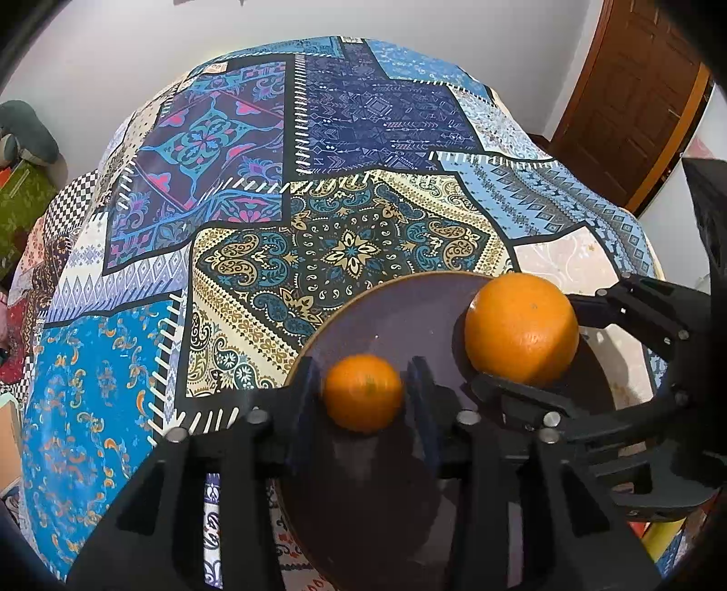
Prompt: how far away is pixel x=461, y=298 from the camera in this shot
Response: 15.8 centimeters

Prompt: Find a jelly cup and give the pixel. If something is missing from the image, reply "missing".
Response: missing

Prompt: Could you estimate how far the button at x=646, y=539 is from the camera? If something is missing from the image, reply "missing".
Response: missing

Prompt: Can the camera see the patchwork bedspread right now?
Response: yep

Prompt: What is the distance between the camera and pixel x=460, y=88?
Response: 31.5 centimeters

